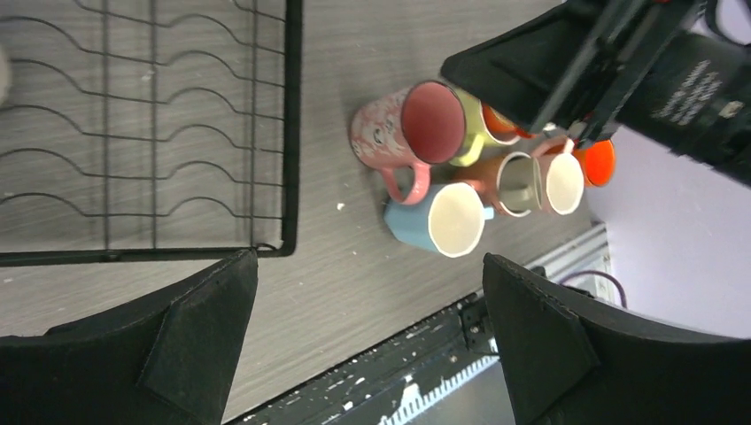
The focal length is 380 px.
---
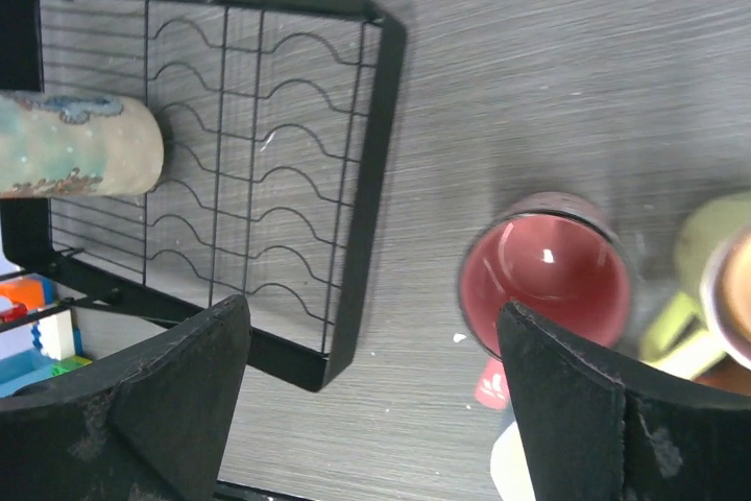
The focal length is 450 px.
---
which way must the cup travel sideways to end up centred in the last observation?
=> Right.
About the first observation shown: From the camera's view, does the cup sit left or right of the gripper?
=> Right.
